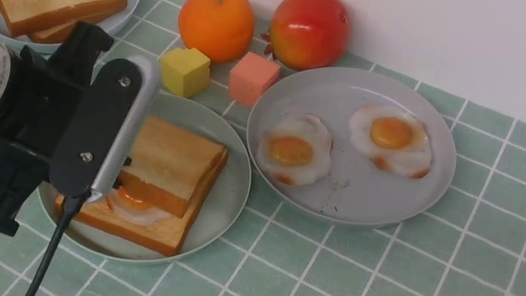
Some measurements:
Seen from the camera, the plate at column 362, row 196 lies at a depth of 59.9 cm.
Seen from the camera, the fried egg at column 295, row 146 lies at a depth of 62.3 cm.
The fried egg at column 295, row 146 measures 6.7 cm across.
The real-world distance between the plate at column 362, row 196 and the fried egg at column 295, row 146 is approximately 7.5 cm.
